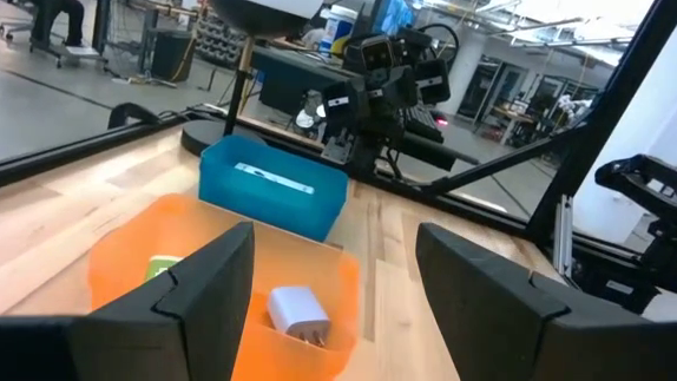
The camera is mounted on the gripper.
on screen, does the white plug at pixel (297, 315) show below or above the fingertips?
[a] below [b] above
[a]
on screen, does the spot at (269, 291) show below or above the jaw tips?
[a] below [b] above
[a]
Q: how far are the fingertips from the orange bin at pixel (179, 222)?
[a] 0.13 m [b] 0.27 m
[b]
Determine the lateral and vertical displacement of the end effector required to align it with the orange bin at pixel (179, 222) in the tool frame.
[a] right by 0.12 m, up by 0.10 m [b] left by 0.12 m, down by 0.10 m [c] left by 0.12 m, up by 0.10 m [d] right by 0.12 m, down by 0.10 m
[b]
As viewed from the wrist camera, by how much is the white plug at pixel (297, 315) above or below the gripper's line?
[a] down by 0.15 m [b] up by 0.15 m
[a]
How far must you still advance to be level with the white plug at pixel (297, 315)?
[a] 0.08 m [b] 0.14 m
[b]
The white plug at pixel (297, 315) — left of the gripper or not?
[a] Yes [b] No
[a]
